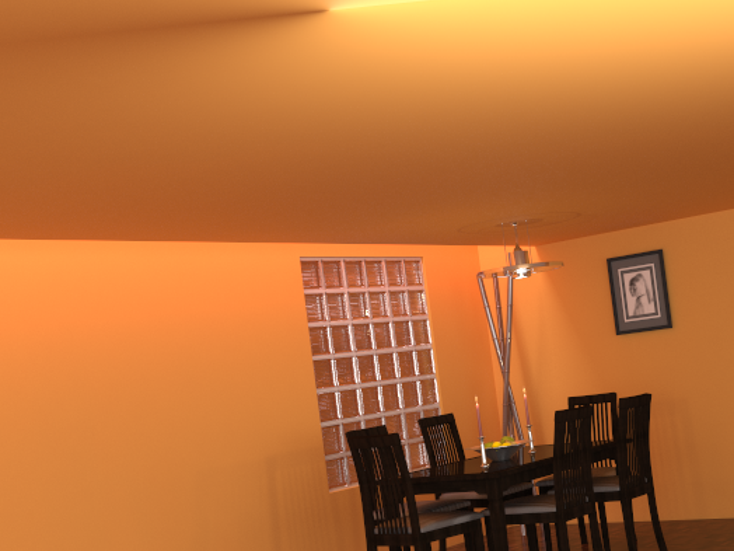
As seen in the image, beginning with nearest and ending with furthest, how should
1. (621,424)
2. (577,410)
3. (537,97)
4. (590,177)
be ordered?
(537,97) → (590,177) → (577,410) → (621,424)

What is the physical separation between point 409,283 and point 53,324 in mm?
2514

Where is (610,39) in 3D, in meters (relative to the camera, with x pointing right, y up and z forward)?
(0.54, 0.52, 2.78)

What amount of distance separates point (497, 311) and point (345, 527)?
5.85 feet

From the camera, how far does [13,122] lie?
115 inches

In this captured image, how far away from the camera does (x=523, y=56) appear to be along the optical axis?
284 centimetres

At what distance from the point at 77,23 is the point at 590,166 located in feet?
8.86

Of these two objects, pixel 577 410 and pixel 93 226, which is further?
pixel 577 410

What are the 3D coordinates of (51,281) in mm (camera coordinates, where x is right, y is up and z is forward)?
(-1324, -29, 5355)

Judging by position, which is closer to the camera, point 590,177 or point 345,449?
point 590,177

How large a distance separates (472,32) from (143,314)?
3412 millimetres

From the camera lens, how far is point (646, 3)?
2519 mm

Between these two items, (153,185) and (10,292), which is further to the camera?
(10,292)

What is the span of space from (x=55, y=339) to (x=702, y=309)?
140 inches

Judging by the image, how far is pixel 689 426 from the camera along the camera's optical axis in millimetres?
6950

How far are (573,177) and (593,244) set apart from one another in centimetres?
256

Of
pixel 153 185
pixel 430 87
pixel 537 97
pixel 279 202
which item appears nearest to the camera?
pixel 430 87

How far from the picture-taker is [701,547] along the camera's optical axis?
5.97 meters

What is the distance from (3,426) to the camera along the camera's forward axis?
5066 millimetres

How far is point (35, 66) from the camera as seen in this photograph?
8.19 feet

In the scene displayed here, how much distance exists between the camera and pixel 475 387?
7.63 m

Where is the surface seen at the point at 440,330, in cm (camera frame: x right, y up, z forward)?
(44, -33, 743)

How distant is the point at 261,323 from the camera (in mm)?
6274
